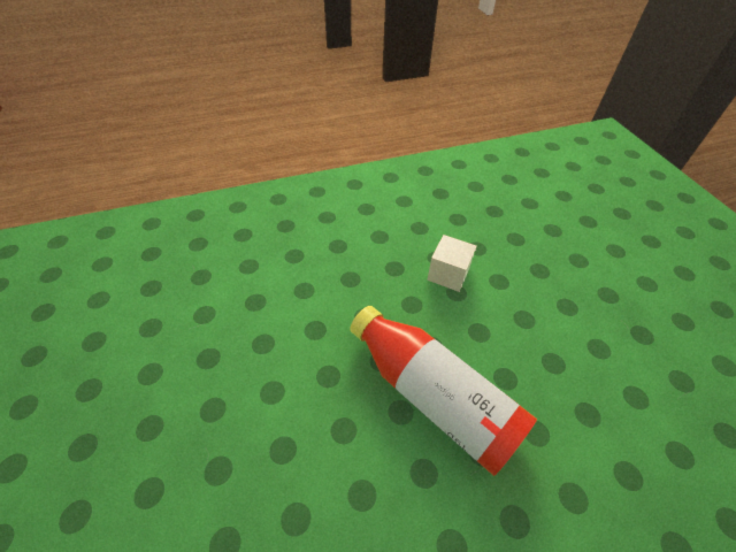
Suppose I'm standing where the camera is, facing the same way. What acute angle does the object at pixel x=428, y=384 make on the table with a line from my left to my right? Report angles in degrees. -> 44
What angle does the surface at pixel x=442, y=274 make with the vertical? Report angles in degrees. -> 0
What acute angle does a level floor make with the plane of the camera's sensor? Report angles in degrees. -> 39
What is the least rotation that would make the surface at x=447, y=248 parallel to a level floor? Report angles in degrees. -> 0
